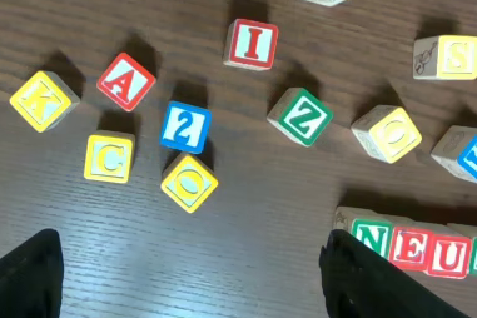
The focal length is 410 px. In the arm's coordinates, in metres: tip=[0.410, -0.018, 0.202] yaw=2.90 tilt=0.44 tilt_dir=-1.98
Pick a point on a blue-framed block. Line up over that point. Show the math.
Blue-framed block: pixel (179, 142)
Spot straight below the gripper: (166, 148)
Gap right in the picture ≈ 0.008 m
Gap up in the picture ≈ 0.008 m
Picture right, in the arm's axes = (cos(yaw), sin(yaw)) = (cos(2.90), sin(2.90)) = (-0.971, 0.239)
Picture up, in the arm's axes = (-sin(yaw), cos(yaw)) = (-0.239, -0.971)
Move = gap right · picture right + gap up · picture up = 0.008 · (-0.971, 0.239) + 0.008 · (-0.239, -0.971) = (-0.010, -0.006) m
New position = tip + move = (0.410, -0.018) + (-0.010, -0.006) = (0.400, -0.024) m
Distance to move = √((-0.010)² + (-0.006)²) = 0.012 m
Lined up to begin with (within 0.02 m)? 0.012 < 0.02, so yes
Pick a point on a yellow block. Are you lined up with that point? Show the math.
Yellow block: pixel (190, 182)
Spot straight below the gripper: (166, 148)
Gap right in the picture ≈ 0.016 m
Gap up in the picture ≈ -0.019 m
Picture right, in the arm's axes = (cos(yaw), sin(yaw)) = (cos(2.90), sin(2.90)) = (-0.971, 0.239)
Picture up, in the arm's axes = (-sin(yaw), cos(yaw)) = (-0.239, -0.971)
Move = gap right · picture right + gap up · picture up = 0.016 · (-0.971, 0.239) + (-0.019) · (-0.239, -0.971) = (-0.011, 0.022) m
New position = tip + move = (0.410, -0.018) + (-0.011, 0.022) = (0.399, 0.004) m
Distance to move = √((-0.011)² + 0.022²) = 0.025 m
Lined up (within 0.02 m)? 0.025 ≥ 0.02, so no
